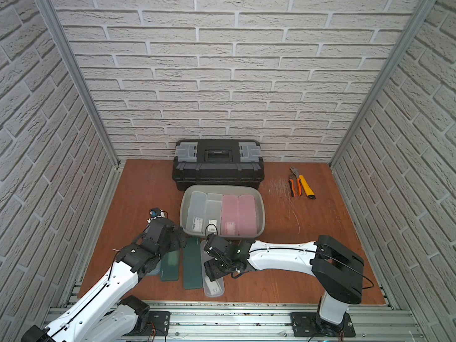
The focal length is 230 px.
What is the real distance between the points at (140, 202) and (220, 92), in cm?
61.3
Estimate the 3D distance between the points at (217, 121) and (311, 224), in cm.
63.7
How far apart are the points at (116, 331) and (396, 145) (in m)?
1.086
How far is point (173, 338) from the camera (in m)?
0.733
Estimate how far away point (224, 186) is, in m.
1.051
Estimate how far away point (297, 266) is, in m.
0.509
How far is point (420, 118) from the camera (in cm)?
74.0
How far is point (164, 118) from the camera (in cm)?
106.8
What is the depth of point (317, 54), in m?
0.848
